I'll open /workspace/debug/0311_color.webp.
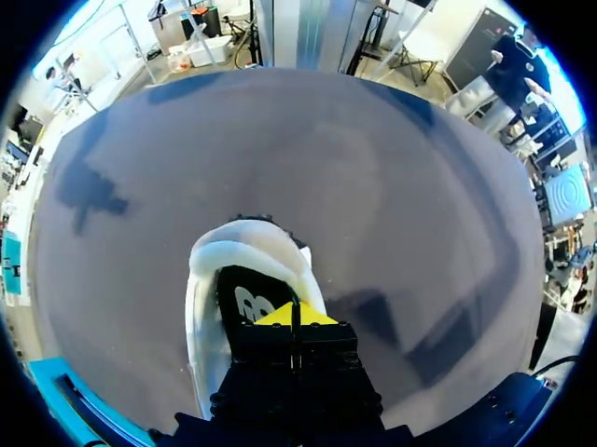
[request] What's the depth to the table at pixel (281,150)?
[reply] 217 mm
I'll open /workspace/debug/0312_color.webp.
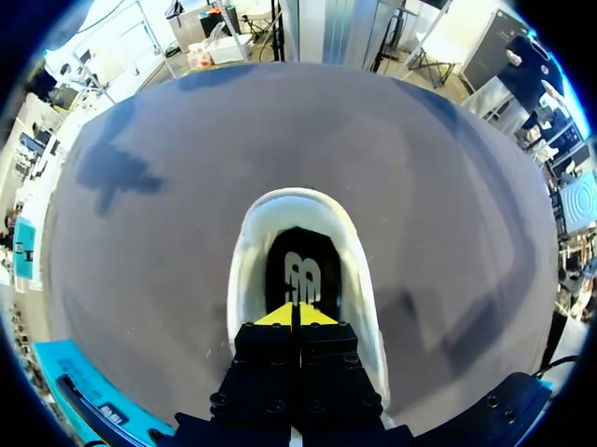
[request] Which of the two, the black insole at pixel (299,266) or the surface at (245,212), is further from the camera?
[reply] the surface at (245,212)
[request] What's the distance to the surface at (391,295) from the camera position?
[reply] 178 mm
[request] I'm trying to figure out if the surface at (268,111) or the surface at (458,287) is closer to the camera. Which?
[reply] the surface at (458,287)
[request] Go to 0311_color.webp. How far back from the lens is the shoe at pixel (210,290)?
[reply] 104 mm
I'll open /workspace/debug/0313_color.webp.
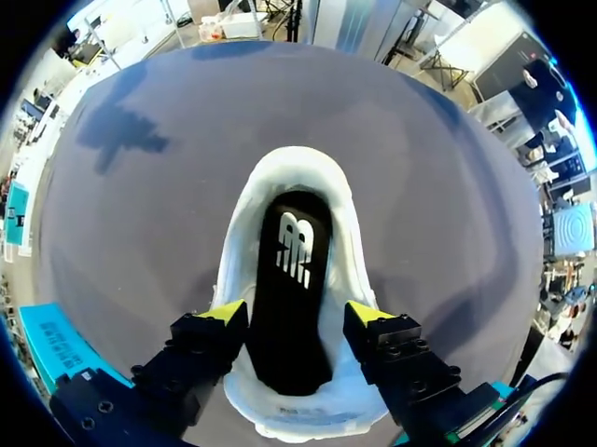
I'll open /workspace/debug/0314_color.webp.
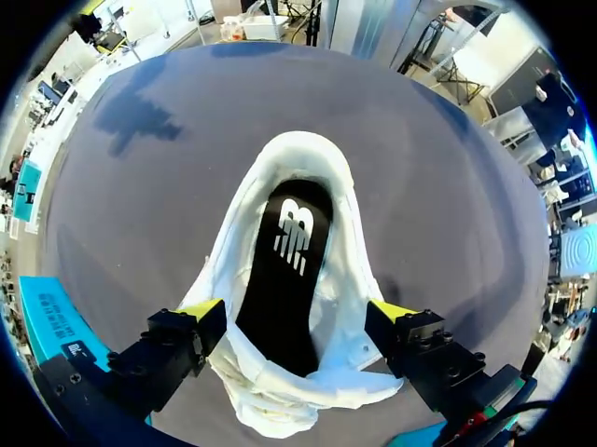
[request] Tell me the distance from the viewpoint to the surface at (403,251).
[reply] 201 mm
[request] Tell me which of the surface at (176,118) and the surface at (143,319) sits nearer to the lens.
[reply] the surface at (143,319)
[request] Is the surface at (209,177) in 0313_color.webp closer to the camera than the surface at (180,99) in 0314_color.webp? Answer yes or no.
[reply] yes
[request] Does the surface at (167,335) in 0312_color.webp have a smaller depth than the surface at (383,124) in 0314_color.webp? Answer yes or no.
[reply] yes
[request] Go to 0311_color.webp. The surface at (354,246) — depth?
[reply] 195 mm
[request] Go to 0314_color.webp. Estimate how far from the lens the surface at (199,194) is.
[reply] 207 mm
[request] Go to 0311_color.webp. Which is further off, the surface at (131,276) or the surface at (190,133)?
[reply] the surface at (190,133)
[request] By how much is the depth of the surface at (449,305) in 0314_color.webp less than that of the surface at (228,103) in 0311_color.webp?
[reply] 43 mm
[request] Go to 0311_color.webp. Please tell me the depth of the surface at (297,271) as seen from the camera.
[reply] 93 mm
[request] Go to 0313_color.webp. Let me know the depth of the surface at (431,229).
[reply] 211 mm
